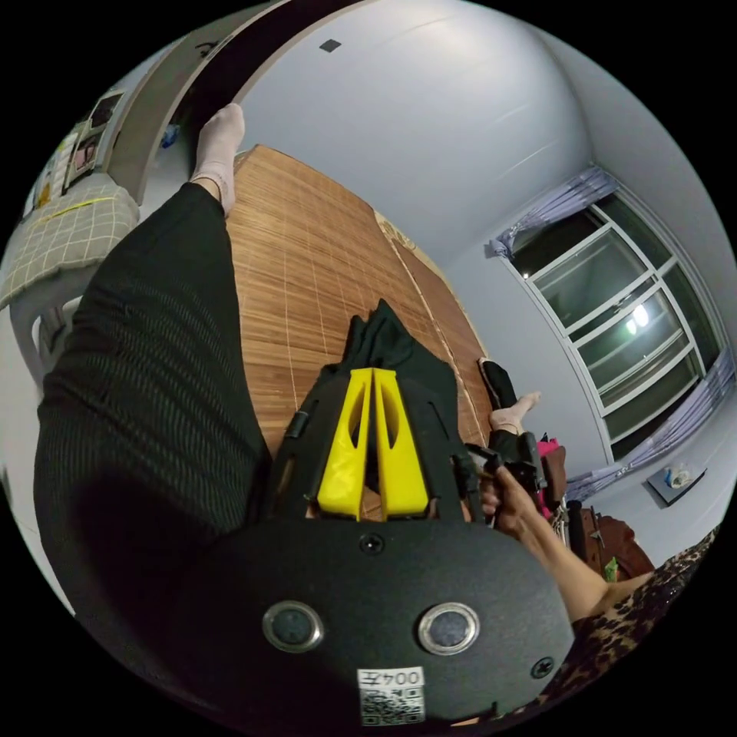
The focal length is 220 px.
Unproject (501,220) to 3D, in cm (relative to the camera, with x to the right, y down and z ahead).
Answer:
(186.0, -222.2, 229.6)

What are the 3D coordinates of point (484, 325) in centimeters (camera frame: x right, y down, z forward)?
(143.8, -64.2, 252.5)

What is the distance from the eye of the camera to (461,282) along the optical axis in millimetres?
2786

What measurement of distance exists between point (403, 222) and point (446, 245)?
0.81 metres

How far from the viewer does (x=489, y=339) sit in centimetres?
246.1

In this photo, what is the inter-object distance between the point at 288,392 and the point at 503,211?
11.569ft

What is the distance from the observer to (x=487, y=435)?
0.80 meters

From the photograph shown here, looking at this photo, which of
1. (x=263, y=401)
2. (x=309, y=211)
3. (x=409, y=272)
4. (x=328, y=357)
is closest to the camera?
(x=263, y=401)

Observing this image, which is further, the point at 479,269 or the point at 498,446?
the point at 479,269

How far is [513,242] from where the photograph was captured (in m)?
2.33

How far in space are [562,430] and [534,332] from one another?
1165mm

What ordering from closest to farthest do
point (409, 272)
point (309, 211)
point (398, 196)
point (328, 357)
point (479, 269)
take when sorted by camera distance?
1. point (328, 357)
2. point (309, 211)
3. point (409, 272)
4. point (398, 196)
5. point (479, 269)

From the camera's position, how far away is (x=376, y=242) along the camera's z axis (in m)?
0.97

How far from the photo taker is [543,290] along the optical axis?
2110 millimetres

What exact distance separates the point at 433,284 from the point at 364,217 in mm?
621

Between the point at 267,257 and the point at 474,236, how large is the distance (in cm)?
320.3

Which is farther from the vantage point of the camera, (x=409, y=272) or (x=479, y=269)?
(x=479, y=269)

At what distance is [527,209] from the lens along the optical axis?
205.7 cm

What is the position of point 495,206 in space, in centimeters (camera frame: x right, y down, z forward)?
(164.2, -225.2, 206.3)

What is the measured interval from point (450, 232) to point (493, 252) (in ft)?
2.29

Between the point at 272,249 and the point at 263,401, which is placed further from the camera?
the point at 272,249

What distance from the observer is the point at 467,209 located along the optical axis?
208.0 cm

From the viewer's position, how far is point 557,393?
6.104ft
